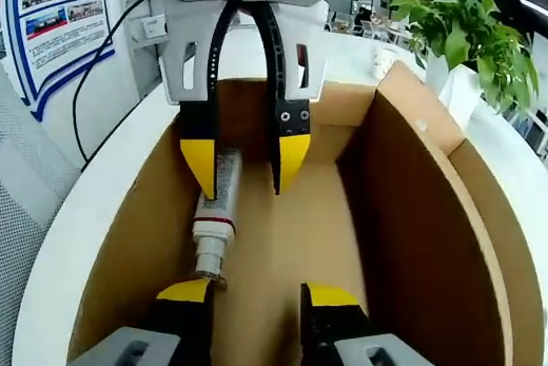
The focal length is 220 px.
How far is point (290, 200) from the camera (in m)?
0.193
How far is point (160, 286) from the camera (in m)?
0.107
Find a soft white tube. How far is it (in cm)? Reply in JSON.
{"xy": [214, 216], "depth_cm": 15.0}
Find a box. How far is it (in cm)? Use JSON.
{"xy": [394, 214], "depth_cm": 13.4}
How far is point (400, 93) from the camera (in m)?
0.170
